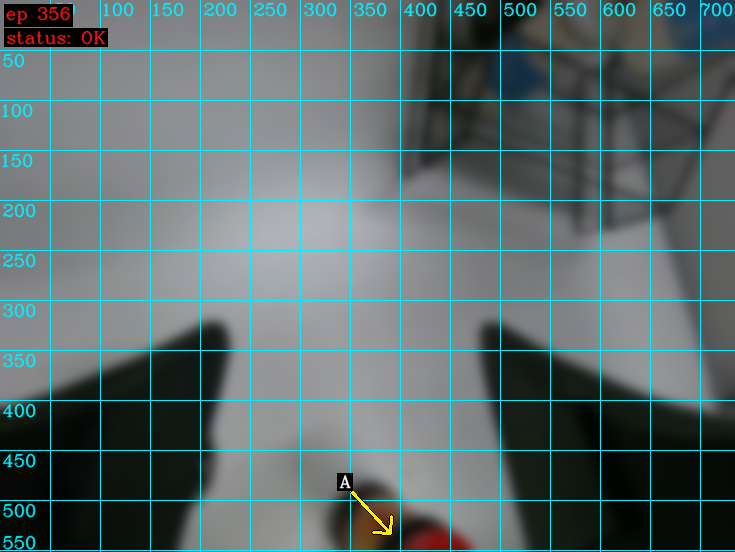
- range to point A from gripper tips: 9 in.
